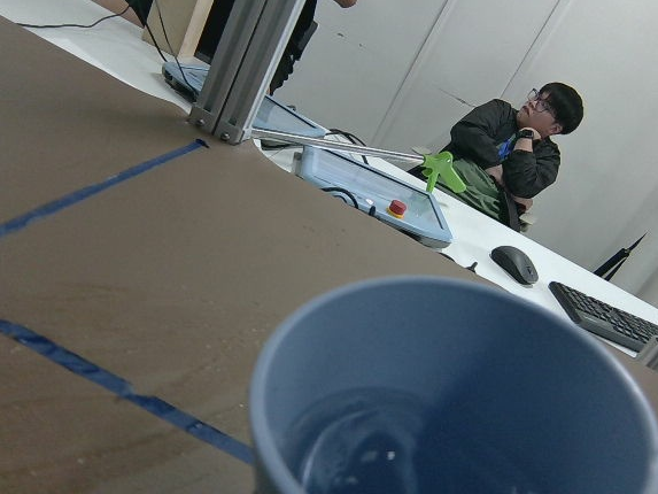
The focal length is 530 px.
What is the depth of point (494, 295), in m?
0.198
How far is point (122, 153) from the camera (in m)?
0.486
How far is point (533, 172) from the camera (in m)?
2.053
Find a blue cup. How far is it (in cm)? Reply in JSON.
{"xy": [404, 385], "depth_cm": 21.0}
